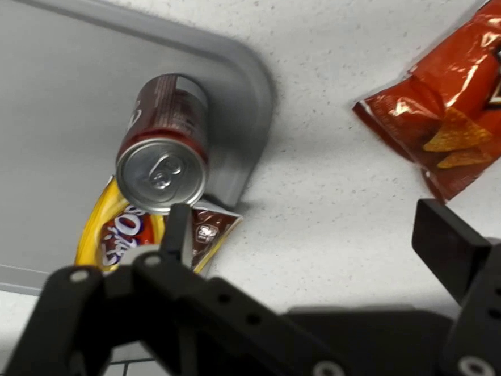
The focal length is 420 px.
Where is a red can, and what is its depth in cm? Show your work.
Pixel: (161, 163)
Opposite edges: (121, 143), (207, 143)
Apparent size = 207 - 121 = 86 px
Real size ≈ 5.1 cm
Depth = focal length * real size / apparent size = 420 * 5.1 / 86 = 24.9 cm
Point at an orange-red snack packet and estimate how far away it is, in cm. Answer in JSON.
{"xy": [495, 85], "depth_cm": 29.5}
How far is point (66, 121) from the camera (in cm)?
34.2
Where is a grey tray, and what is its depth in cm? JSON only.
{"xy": [8, 65], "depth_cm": 31.5}
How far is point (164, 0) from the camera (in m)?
0.292
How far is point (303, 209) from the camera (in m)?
0.397
